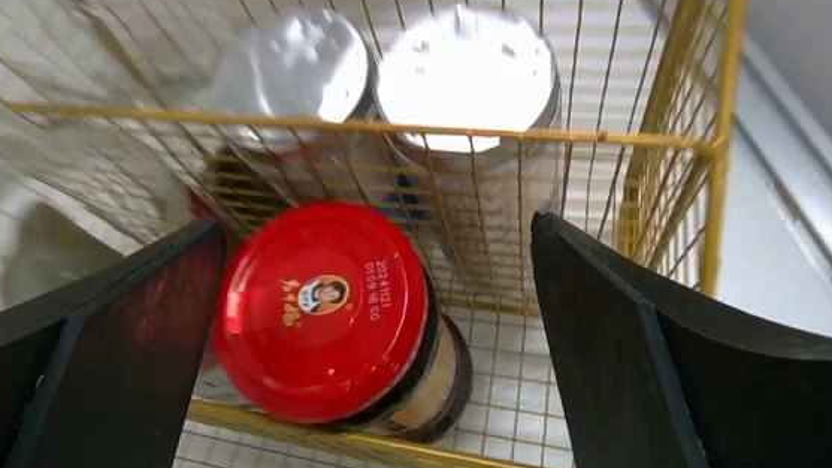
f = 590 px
- Does the silver-lidded jar at x=472, y=69 lie on the left-hand or right-hand side of the gripper?
- To center on the silver-lidded jar at x=472, y=69, the arm must translate right.
- Does the red-lidded jar at x=332, y=331 lie on the left-hand or right-hand side of the gripper?
- To center on the red-lidded jar at x=332, y=331, the arm must translate left.
- Along the approach axis only, how far from the fingertips to the silver-lidded jar at x=472, y=69?
- The along-axis distance from the fingertips to the silver-lidded jar at x=472, y=69 works out to 2.3 inches.
